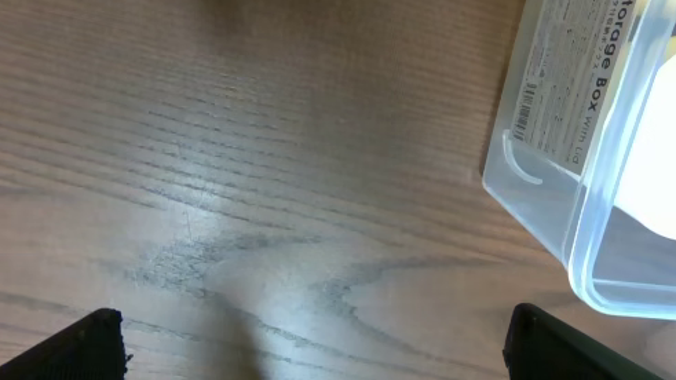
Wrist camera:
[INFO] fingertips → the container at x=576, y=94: 139 mm
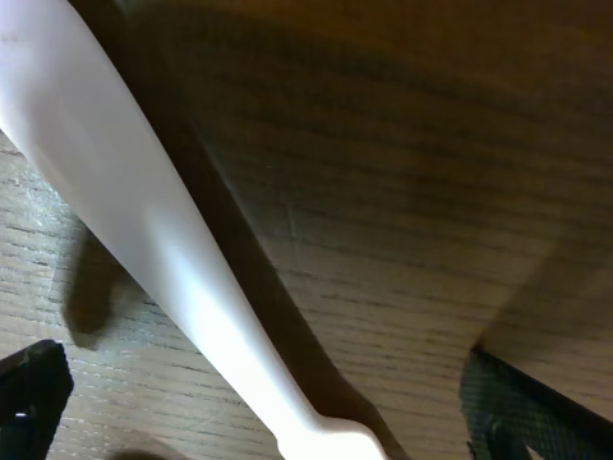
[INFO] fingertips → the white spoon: 75 mm
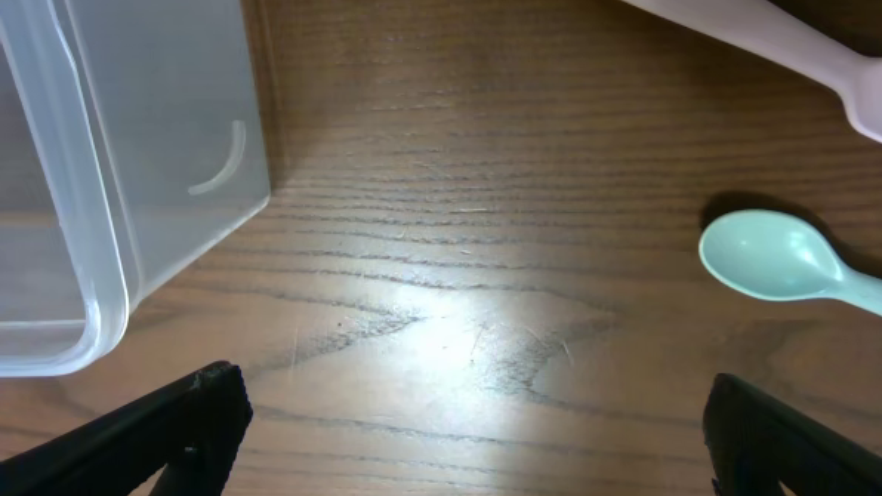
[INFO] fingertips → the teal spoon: 141 mm
